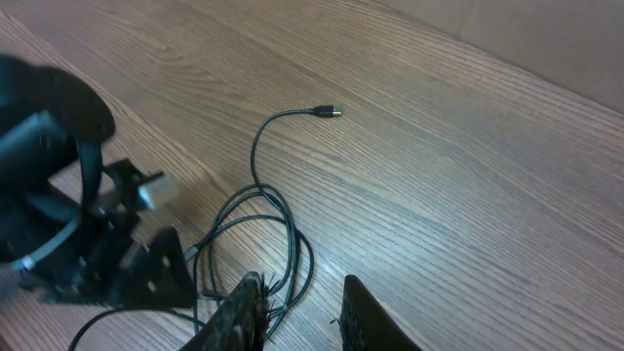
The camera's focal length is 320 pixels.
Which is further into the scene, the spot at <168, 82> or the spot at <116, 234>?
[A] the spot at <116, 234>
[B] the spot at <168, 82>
B
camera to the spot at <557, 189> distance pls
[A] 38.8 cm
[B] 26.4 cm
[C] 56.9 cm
A
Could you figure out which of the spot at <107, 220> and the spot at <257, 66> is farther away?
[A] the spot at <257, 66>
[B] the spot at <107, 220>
A
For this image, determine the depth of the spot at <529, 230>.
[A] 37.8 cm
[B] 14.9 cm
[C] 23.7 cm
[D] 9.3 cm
A
